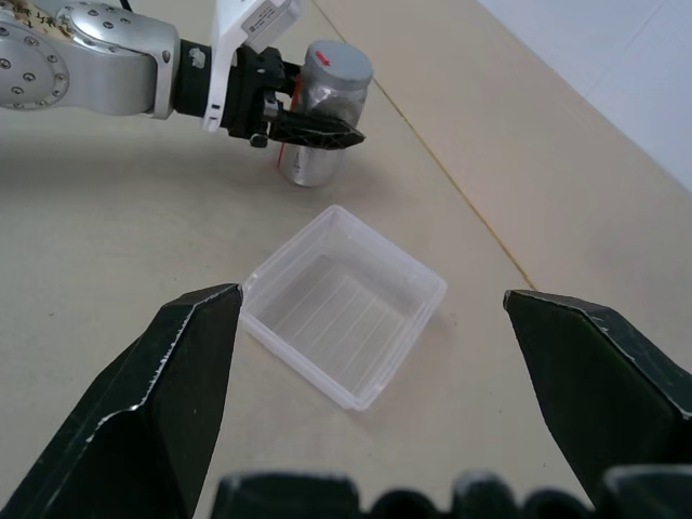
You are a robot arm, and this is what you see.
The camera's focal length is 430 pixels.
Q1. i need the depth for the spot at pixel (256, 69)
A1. ~28.1 centimeters

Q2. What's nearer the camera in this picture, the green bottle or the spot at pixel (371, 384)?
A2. green bottle not found

